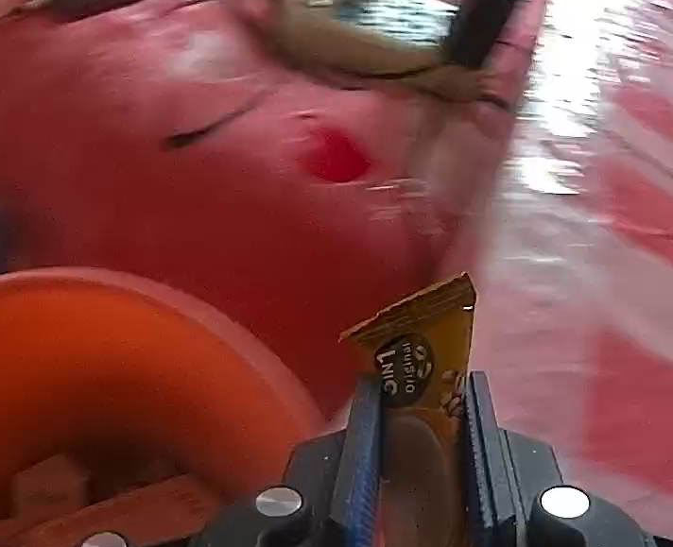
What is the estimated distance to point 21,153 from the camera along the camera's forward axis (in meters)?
0.330

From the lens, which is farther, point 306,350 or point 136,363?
point 306,350

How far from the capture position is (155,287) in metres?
0.228

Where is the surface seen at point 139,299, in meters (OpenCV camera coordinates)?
(-0.081, 0.011, 0.227)

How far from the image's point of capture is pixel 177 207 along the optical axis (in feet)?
1.015

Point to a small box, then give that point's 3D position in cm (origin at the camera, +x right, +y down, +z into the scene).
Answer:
(374,16), at (2.5, -19.3, 40.6)

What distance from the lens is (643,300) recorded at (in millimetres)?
207

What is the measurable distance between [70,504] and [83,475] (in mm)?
23

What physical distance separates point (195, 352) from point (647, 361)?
0.590 ft

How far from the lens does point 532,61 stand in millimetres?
301

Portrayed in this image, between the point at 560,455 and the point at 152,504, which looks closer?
the point at 560,455

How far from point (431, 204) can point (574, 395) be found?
0.166 metres

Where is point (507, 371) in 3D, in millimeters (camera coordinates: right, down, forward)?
(52, 31, 172)

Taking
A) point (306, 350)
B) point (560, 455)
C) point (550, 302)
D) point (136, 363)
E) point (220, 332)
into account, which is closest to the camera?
point (560, 455)

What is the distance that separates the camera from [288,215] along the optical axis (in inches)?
11.84

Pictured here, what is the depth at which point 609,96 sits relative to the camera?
0.298 m

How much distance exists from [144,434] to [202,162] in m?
0.159

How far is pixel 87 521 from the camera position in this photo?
0.941 feet
